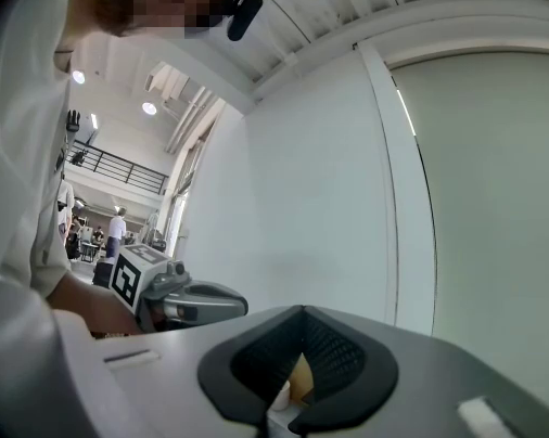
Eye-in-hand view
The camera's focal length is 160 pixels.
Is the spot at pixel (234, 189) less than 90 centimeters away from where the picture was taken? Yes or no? No
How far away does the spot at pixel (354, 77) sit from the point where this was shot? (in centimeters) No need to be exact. Maybe 69 centimeters.
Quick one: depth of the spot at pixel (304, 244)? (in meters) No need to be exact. Around 0.62 meters.
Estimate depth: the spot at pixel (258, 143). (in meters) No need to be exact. Estimated at 1.15 meters.
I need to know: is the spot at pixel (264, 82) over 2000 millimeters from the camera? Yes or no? No
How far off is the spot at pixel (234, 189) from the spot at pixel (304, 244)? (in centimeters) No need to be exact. About 76 centimeters.
